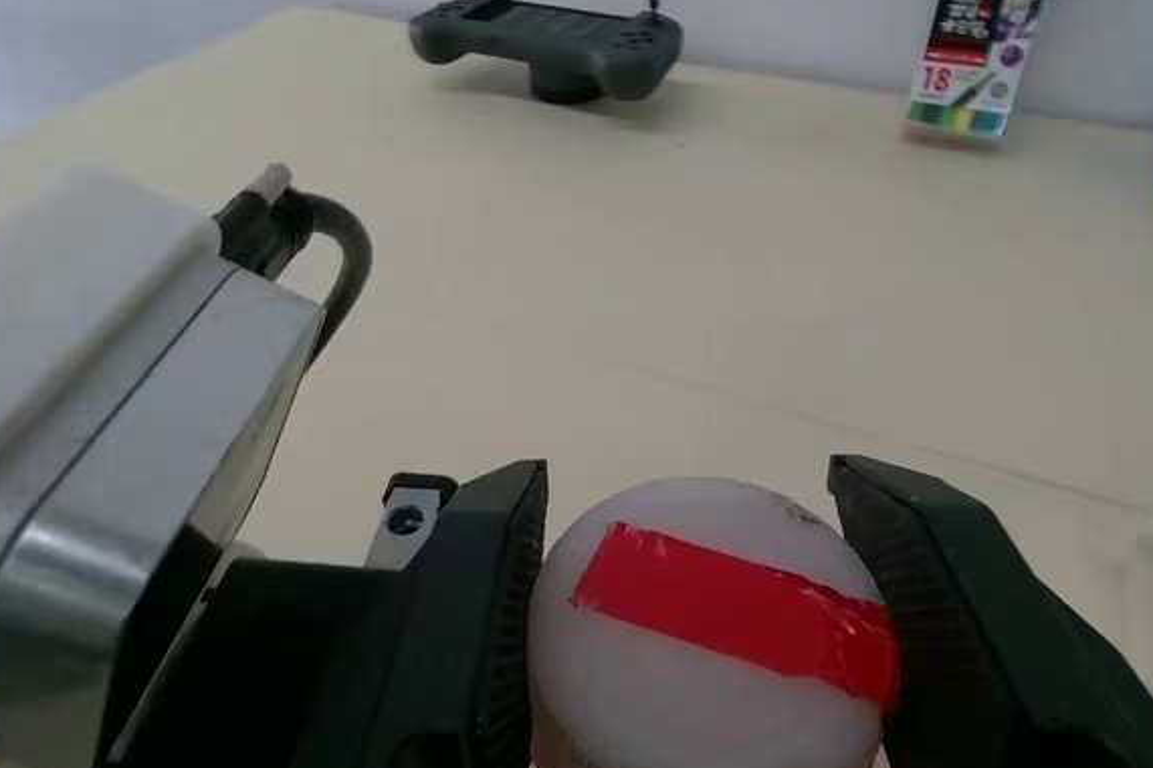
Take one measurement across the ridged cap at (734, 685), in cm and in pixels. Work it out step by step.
Actual size ≈ 3.3 cm
Endpoints: (532, 685), (897, 685)
Size in the image = 897 - 532 = 365 px
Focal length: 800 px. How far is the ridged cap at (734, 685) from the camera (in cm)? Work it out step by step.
Depth = focal length · actual size / size in the image = 800 · 3.3 / 365 = 7.2 cm
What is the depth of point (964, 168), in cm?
53.9
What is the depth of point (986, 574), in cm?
6.9
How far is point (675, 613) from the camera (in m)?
0.073
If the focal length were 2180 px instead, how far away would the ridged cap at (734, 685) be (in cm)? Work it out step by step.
Depth = focal length · actual size / size in the image = 2180 · 3.3 / 365 = 19.7 cm
